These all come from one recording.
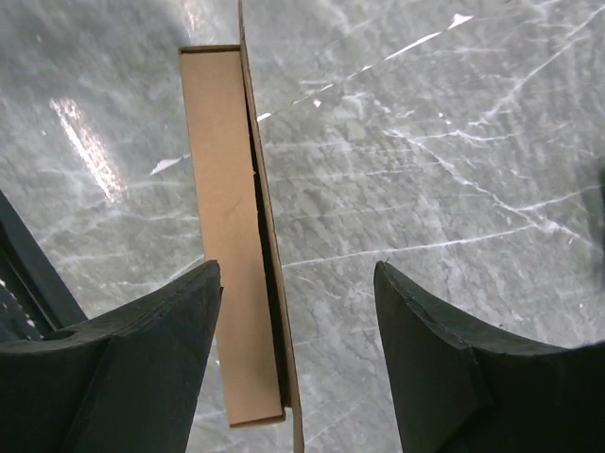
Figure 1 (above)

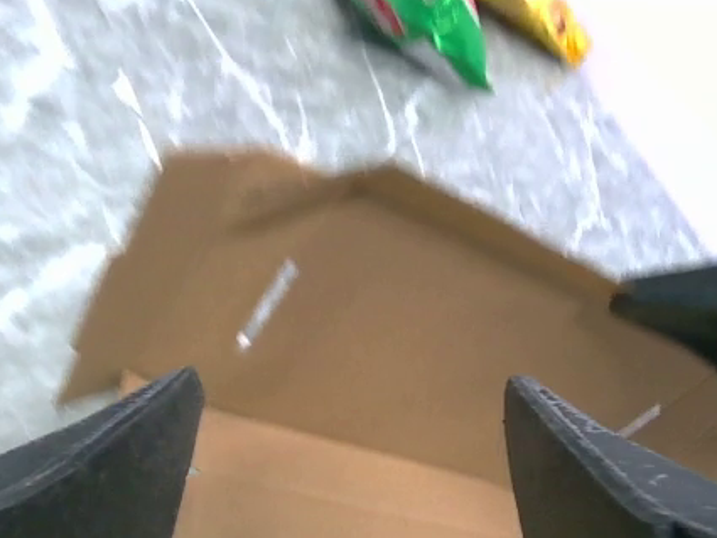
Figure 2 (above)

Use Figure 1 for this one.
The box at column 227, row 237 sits 19 cm from the camera.
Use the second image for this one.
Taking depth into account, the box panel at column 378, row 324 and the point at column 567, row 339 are 8 cm apart.
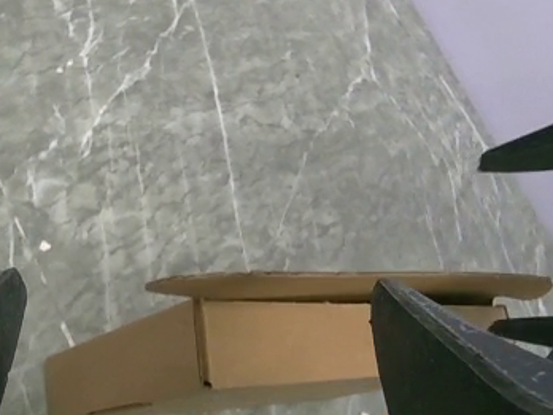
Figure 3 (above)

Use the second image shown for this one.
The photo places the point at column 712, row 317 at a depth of 21 cm.
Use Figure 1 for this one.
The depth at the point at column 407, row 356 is 10 cm.
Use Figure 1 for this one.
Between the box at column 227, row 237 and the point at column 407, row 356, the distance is 12 cm.
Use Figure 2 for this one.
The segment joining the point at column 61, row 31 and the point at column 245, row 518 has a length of 29 cm.
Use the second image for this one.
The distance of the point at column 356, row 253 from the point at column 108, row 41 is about 25 cm.
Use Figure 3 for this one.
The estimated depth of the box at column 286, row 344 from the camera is 23 cm.
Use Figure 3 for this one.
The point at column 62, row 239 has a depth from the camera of 33 cm.
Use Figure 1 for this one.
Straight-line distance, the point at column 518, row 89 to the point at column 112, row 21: 37 cm.
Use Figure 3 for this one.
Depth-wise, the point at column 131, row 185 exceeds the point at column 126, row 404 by 14 cm.
